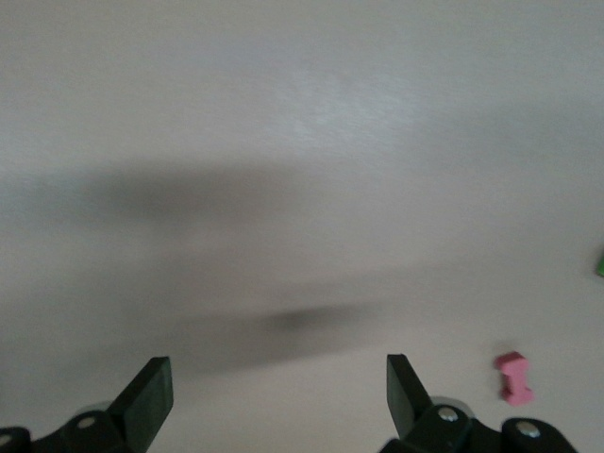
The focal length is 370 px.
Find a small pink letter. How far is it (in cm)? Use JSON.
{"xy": [513, 377], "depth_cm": 22.7}
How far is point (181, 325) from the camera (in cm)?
20.4
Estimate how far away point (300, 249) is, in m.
0.203
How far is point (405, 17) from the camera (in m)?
0.185
